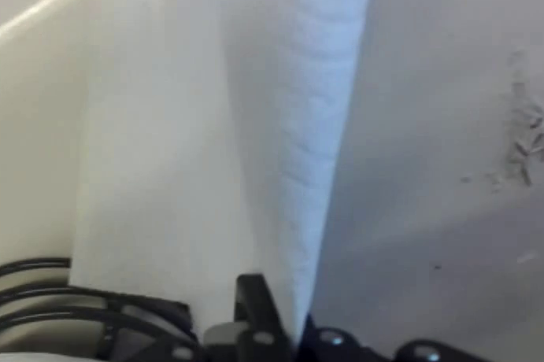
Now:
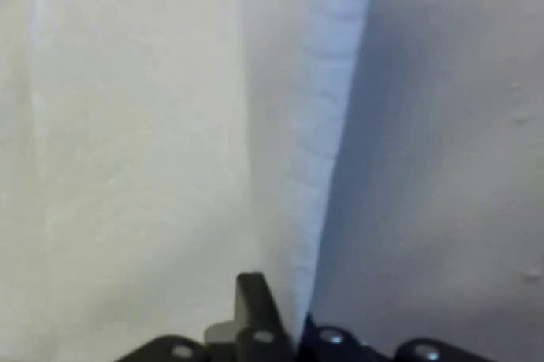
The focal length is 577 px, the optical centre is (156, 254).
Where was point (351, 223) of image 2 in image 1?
[357, 142]
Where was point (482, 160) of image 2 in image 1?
[457, 102]
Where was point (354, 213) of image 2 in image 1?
[361, 135]
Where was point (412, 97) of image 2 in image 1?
[421, 50]
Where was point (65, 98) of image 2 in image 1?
[151, 23]
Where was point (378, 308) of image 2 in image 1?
[363, 206]
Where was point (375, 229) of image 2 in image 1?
[373, 148]
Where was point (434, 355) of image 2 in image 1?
on the gripper
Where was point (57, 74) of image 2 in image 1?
[147, 1]
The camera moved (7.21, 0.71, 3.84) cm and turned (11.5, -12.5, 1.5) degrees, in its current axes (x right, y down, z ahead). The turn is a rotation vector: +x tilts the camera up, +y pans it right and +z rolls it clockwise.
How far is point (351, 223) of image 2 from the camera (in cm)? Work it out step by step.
In image 1: (357, 142)
Lens distortion: small
With the camera's turn undone = (357, 142) rotated by (-11.5, 12.5, -1.5) degrees = (505, 247)
Parallax in x = 505 - 351 = 154 px
Pixels from centre = 505 - 156 = 349 px
Depth = (focal length * move right - pixels from centre * move ahead) / parallax = (577 * 7.21 - 349 * 3.84) / 154 = (4160.17 - 1340.16) / 154 = 2820.01 / 154 = 18.3 cm
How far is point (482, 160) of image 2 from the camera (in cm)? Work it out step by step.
In image 1: (457, 102)
Lens distortion: small
With the camera's turn undone = (457, 102) rotated by (-11.5, 12.5, -1.5) degrees = (622, 198)
Parallax in x = 622 - 482 = 140 px
Pixels from centre = 622 - 156 = 466 px
Depth = (focal length * move right - pixels from centre * move ahead) / parallax = (577 * 7.21 - 466 * 3.84) / 140 = (4160.17 - 1789.44) / 140 = 2370.73 / 140 = 16.9 cm
